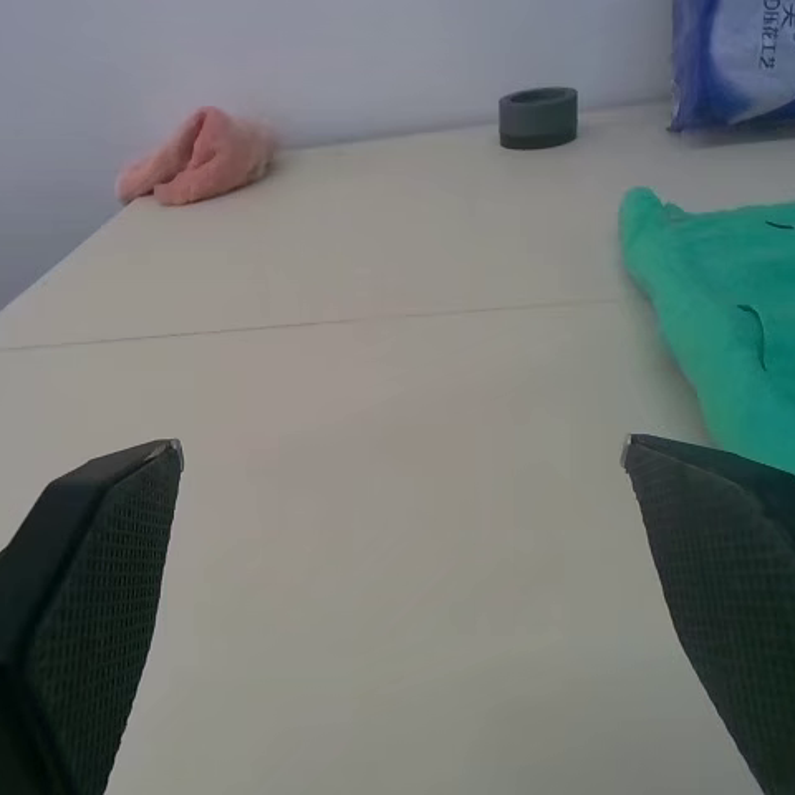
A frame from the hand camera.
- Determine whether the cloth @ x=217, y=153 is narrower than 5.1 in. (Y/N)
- Y
